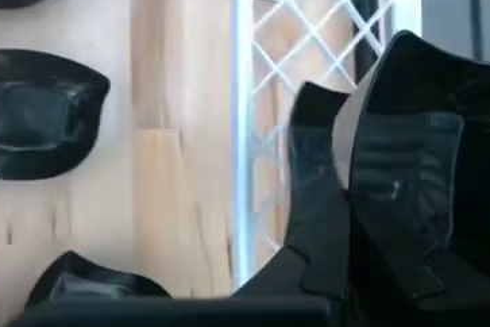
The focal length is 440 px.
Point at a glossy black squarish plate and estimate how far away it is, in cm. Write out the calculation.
Position in the image: (18, 118)
Opposite edges: (1, 179), (33, 51)
Apparent span = √((33 - 1)² + (179 - 51)²) = 132 px
True span ≈ 8.8 cm
Distance = focal length × true span / apparent span = 440 × 8.8 / 132 = 29.3 cm
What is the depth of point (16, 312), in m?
0.301
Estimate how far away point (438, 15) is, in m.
1.807
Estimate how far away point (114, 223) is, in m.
0.338
